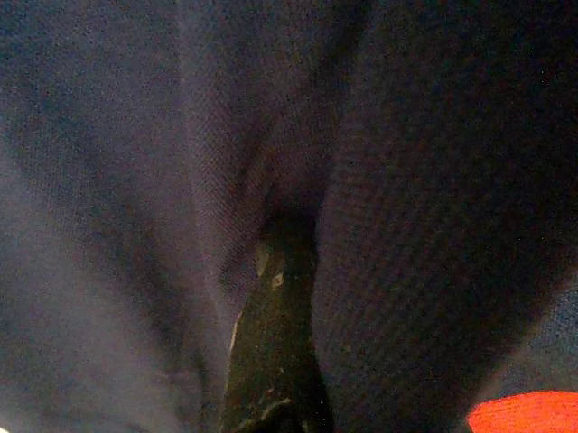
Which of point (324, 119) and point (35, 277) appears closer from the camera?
point (324, 119)

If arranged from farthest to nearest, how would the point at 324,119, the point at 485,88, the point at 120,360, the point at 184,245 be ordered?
the point at 120,360 > the point at 184,245 > the point at 324,119 > the point at 485,88

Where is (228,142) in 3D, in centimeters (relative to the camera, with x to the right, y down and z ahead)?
(-1.3, -1.5, 7.5)

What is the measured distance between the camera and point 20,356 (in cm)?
13.9

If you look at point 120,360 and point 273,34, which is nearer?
point 273,34

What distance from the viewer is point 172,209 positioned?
10.0cm

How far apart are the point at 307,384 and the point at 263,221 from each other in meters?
0.042

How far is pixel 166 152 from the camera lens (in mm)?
92

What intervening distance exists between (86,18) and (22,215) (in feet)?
0.192

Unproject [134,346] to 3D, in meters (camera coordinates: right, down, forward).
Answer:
(-0.057, 0.046, 0.128)

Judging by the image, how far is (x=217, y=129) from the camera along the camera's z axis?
73 millimetres

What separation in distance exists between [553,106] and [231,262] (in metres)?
0.072

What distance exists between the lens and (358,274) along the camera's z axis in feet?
0.174

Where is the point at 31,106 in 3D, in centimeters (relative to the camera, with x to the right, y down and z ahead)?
(-6.7, -2.8, 9.2)

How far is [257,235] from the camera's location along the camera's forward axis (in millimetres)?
88

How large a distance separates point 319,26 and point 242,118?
2.2cm

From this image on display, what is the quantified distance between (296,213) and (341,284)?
3.1cm

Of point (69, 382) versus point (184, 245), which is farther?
point (69, 382)

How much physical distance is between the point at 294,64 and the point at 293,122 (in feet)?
0.038

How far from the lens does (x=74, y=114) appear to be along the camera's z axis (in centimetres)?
9.2

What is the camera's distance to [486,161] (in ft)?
0.164

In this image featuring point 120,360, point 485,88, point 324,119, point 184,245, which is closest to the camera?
point 485,88

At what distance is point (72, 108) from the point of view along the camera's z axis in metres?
0.092
